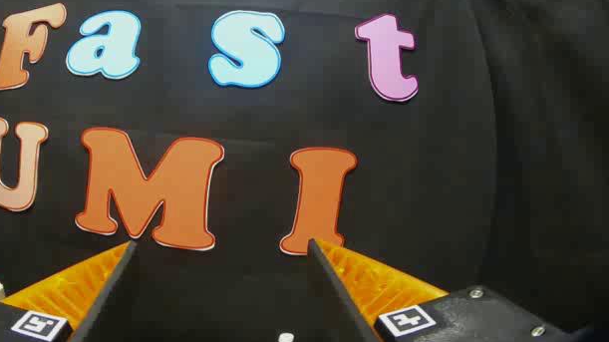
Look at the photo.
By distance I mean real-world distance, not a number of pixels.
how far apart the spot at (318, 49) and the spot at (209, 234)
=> Around 22.5 in.
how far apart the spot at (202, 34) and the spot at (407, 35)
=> Around 22.3 in.
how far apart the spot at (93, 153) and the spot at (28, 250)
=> Around 15.1 in.
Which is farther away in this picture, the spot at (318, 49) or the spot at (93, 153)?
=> The spot at (318, 49).
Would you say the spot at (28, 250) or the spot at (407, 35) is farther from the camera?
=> The spot at (407, 35).
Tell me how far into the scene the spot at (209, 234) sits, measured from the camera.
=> Around 27.6 in.
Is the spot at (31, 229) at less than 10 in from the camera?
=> No.
